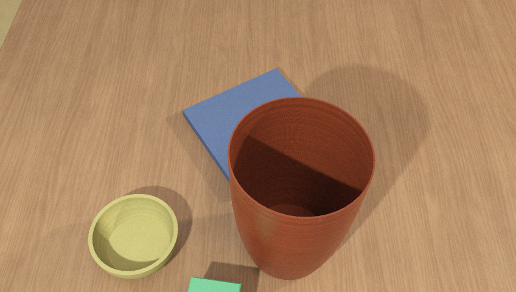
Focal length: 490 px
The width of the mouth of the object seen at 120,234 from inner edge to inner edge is 61 millimetres.
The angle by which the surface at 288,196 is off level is 78°.
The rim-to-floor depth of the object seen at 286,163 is 123 millimetres.
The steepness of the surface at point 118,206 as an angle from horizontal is 83°.
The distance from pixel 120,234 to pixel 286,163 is 145 millimetres.
